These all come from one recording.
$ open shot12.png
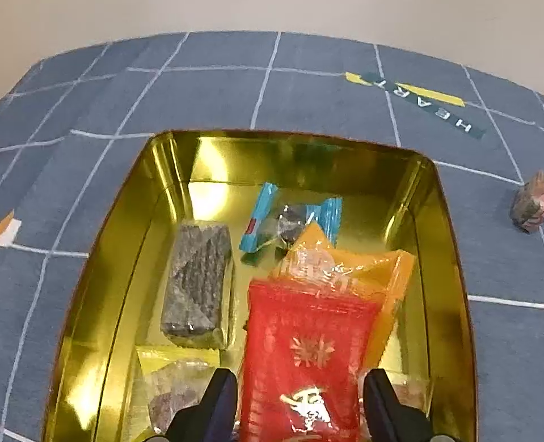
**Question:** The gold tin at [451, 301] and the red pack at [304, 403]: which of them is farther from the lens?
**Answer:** The gold tin.

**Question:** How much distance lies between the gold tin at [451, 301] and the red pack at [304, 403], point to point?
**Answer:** 86 mm.

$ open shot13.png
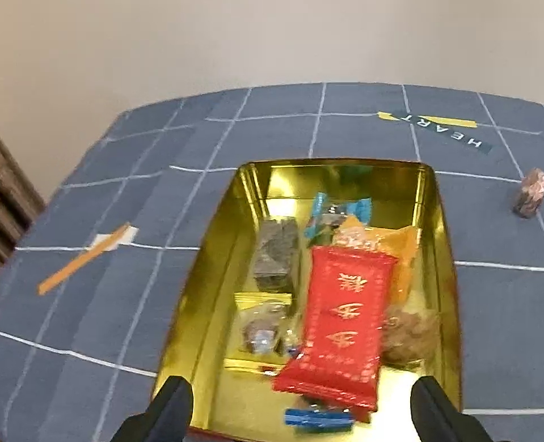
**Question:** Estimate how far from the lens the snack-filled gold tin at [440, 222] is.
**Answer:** 237 mm.

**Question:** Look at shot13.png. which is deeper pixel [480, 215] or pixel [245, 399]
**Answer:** Pixel [480, 215].

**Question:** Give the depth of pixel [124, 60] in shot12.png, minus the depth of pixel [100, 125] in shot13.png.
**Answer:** -304 mm.

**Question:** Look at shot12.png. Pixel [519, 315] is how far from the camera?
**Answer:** 181 mm.

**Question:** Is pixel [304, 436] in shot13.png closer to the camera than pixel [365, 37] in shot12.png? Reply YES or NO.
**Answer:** YES.

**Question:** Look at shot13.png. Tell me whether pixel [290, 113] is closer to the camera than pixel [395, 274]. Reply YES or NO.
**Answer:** NO.

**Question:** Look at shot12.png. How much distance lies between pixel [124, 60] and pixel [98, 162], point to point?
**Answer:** 212 mm.

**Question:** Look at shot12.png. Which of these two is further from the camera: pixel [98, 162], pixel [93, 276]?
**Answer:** Pixel [98, 162].

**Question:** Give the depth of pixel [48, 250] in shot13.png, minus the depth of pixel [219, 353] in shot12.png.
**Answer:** 225 mm.

